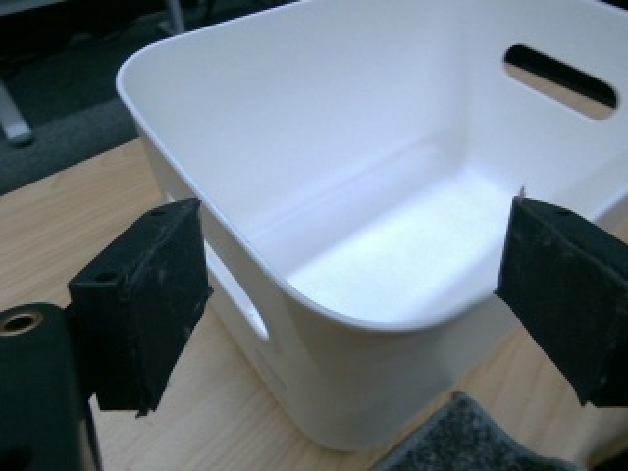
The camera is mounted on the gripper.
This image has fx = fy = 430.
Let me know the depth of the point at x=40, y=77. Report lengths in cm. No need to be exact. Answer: 167 cm
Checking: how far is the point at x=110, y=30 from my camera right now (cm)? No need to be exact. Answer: 193 cm
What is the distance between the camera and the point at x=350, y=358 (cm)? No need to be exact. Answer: 13 cm
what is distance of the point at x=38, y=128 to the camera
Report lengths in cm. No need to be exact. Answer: 146 cm
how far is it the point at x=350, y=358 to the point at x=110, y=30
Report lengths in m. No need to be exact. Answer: 2.24 m
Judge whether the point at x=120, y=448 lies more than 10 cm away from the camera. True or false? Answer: true
